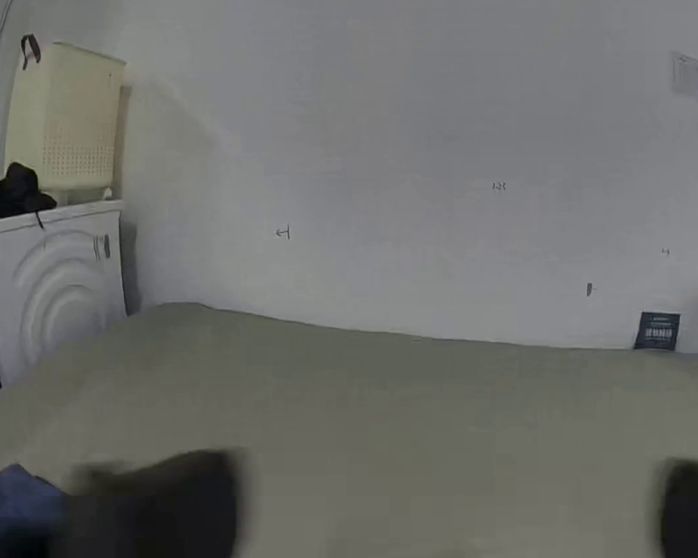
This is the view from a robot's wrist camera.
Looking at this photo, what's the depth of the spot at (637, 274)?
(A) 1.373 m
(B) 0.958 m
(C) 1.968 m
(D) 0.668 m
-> (B)
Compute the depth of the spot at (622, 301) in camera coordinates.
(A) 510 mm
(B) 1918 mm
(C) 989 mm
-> (C)
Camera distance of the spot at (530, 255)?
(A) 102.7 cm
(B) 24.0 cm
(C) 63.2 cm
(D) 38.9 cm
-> (A)
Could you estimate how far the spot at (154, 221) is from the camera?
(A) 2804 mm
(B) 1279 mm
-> (B)
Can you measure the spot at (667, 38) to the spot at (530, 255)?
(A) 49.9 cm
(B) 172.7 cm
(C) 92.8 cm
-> (C)
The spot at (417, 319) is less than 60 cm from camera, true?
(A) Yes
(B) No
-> (B)
